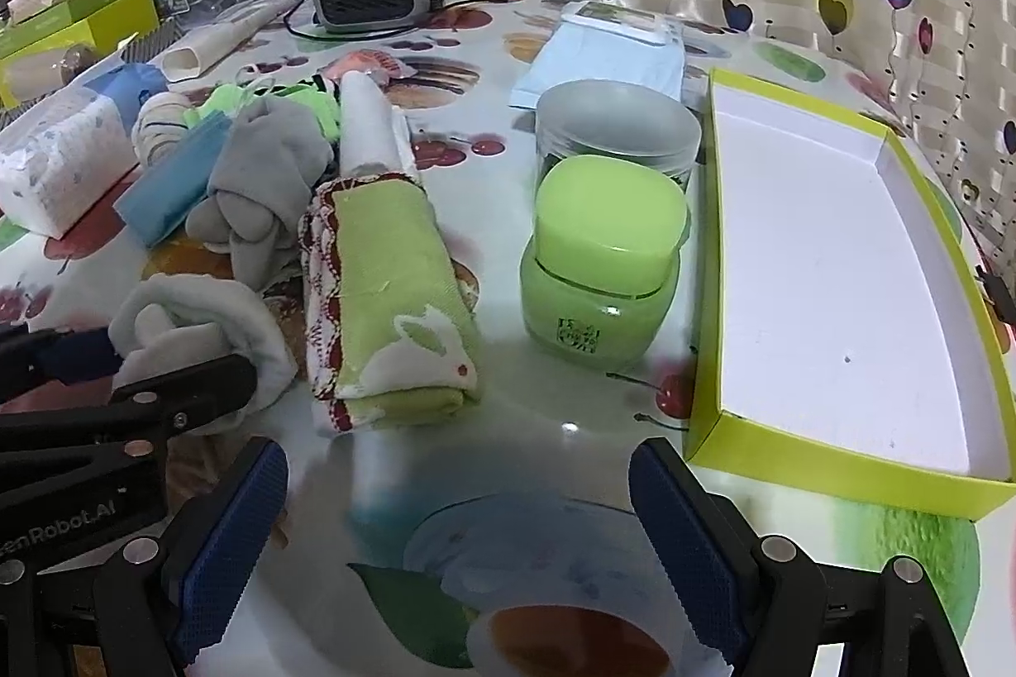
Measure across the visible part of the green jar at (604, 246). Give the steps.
True size ≈ 7.1 cm
Endpoints: (578, 361), (624, 161)
Apparent size = √((624 − 578)² + (361 − 161)²) = 205 px
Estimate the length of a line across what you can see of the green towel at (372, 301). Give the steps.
True size ≈ 5.2 cm
Endpoints: (307, 307), (460, 293)
Apparent size = √((460 − 307)² + (307 − 293)²) = 154 px
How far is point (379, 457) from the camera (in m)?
0.163
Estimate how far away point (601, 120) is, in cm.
18.8
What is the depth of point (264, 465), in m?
0.102
